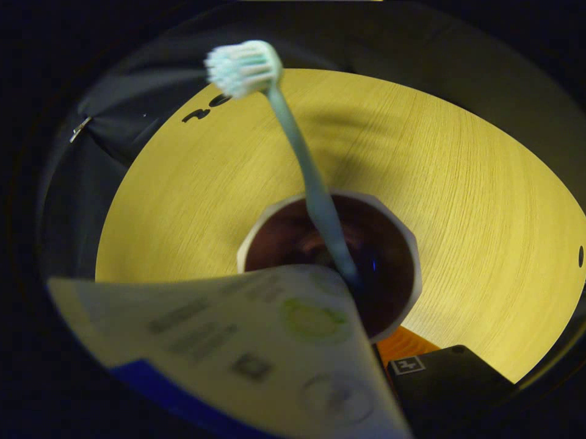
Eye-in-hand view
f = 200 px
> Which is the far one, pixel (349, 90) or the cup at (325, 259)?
pixel (349, 90)
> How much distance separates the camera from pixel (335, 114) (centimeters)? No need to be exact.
22
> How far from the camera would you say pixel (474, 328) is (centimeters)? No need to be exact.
11
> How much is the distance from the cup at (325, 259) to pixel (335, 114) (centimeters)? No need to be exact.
20
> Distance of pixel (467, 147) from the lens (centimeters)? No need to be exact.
16
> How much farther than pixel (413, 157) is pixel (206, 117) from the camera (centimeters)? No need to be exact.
11
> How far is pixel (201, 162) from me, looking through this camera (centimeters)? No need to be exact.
25
